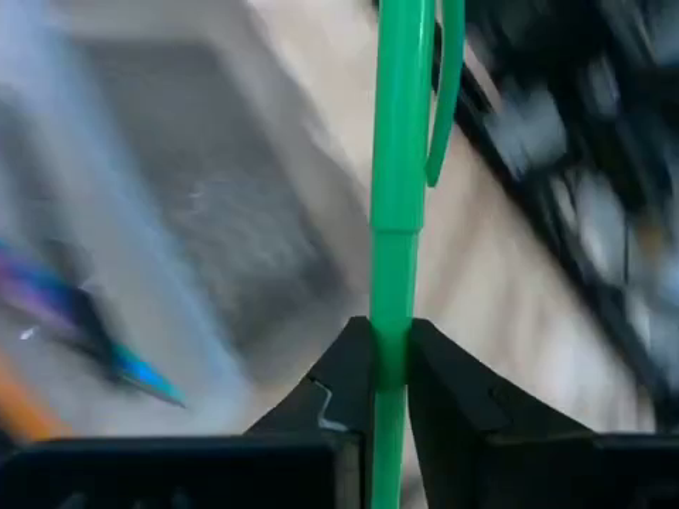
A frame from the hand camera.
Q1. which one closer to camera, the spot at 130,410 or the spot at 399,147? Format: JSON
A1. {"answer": "spot at 399,147"}

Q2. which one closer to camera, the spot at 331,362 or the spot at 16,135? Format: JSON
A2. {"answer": "spot at 331,362"}

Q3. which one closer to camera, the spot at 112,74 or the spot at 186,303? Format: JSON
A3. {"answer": "spot at 186,303"}

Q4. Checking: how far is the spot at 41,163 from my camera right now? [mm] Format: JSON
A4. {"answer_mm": 195}

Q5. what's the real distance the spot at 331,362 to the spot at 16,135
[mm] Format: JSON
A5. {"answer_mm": 188}

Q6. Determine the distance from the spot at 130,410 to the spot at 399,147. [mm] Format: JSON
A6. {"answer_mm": 162}

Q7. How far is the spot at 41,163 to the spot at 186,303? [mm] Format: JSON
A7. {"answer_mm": 89}

